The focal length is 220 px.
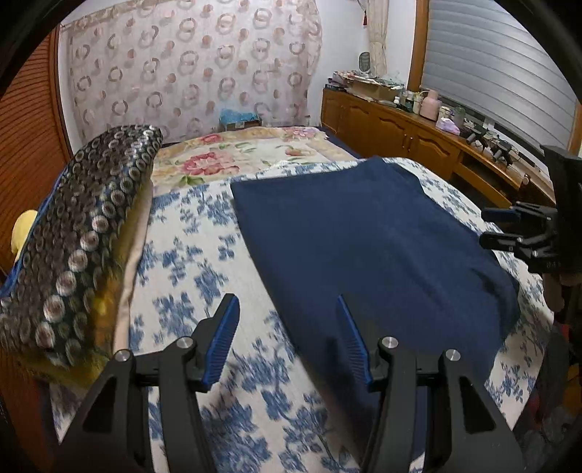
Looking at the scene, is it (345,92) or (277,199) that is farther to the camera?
(345,92)

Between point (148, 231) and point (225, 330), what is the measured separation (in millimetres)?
205

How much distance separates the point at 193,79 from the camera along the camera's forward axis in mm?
1368

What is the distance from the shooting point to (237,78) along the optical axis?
1.512 metres

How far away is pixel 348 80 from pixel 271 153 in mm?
1214

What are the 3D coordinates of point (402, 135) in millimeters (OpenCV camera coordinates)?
(782, -730, 1271)

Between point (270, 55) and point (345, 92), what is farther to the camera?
point (345, 92)

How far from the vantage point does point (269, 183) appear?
0.986 feet

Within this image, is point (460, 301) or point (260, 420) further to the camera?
point (460, 301)

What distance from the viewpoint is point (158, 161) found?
100.2 centimetres

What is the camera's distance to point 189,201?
10.89 inches

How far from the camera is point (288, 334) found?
0.530ft

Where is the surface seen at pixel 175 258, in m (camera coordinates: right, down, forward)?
(-0.116, 0.017, 0.207)

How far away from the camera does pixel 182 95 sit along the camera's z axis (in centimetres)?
141.9

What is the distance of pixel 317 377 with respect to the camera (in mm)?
137

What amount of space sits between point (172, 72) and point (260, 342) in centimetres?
202.4

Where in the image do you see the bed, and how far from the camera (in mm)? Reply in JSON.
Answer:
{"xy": [189, 255], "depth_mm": 211}

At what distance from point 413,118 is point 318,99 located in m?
1.098
